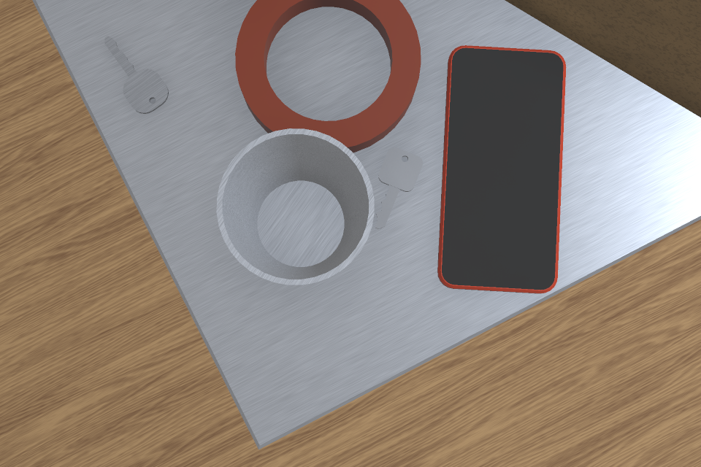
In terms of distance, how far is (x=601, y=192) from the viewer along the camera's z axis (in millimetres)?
714

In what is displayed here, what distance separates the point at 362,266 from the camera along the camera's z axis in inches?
27.89

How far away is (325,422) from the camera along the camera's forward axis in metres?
1.422

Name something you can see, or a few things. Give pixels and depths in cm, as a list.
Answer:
- cup [295,206]: 70.7 cm
- phone [502,169]: 70.7 cm

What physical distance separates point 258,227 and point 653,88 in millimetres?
255

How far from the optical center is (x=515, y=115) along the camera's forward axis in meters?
0.710

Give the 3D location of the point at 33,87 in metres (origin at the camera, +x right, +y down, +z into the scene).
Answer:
(-0.392, -0.181, 1.458)

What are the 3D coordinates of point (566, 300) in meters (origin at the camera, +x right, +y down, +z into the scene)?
(0.264, 0.083, 1.439)

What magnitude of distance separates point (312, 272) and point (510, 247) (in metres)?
0.128

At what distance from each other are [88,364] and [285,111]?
2.683 ft

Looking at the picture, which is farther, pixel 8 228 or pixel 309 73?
pixel 8 228

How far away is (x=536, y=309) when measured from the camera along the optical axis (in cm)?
143.8

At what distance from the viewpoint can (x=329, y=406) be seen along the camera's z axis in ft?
2.297

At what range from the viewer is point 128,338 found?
4.690 feet

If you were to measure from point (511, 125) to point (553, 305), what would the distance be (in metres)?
0.760

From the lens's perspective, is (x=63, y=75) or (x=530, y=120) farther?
(x=63, y=75)

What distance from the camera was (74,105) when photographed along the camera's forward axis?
1.457m
